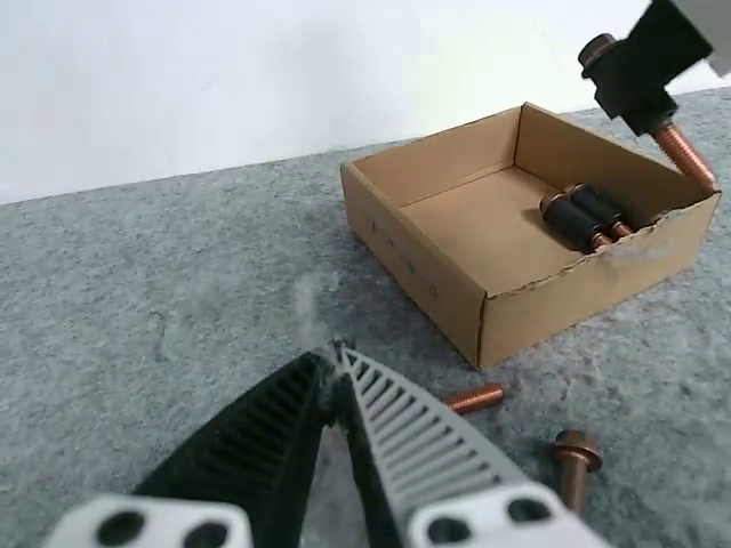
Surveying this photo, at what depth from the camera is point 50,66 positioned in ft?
1.26

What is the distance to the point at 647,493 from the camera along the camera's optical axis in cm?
19.8

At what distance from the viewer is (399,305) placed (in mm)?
295

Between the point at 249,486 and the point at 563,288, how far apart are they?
0.19m

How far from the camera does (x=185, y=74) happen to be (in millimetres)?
401

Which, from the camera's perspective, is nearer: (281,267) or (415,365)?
(415,365)

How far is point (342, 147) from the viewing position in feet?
1.50

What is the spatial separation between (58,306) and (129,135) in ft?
0.54

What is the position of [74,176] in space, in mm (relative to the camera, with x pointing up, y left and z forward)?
(83, 246, 437)

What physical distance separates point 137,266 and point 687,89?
1.597 ft

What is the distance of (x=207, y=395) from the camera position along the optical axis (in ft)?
0.85

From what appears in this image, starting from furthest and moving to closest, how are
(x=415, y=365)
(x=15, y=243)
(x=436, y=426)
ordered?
(x=15, y=243) > (x=415, y=365) > (x=436, y=426)

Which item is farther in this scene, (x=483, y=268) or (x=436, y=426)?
(x=483, y=268)

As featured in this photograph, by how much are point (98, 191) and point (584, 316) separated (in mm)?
393

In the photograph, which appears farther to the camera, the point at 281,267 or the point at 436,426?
the point at 281,267

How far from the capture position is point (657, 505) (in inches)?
7.66

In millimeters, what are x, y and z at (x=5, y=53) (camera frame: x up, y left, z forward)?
(162, 263, 373)

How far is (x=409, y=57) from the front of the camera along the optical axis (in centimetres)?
41.8

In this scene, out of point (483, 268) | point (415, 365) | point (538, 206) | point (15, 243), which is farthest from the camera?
point (15, 243)

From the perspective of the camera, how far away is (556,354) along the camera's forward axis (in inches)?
10.04

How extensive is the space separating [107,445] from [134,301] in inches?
4.14

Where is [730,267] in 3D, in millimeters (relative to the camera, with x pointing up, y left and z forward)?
(4, -204, 289)

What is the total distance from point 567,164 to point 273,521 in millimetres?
329
